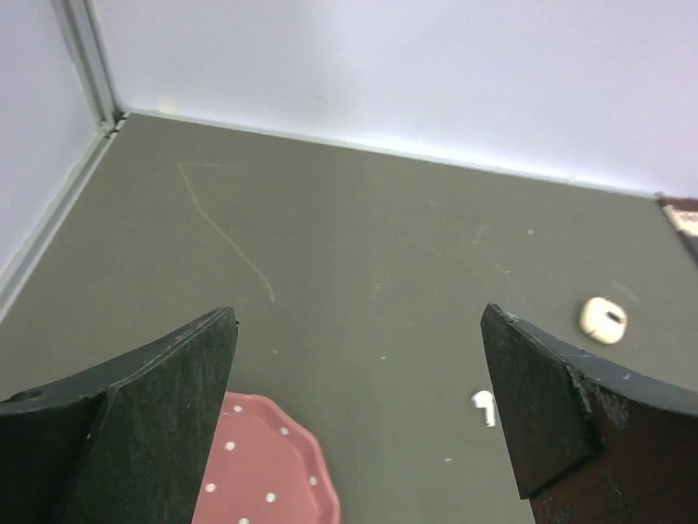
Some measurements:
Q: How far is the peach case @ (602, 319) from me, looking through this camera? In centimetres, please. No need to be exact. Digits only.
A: 47
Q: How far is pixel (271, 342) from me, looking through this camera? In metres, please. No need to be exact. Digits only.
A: 0.41
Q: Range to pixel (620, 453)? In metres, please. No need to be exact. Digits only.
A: 0.07
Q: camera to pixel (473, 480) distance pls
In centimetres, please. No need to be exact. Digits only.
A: 36
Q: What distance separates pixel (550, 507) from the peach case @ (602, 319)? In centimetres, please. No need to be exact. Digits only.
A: 44
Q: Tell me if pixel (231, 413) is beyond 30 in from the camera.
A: no
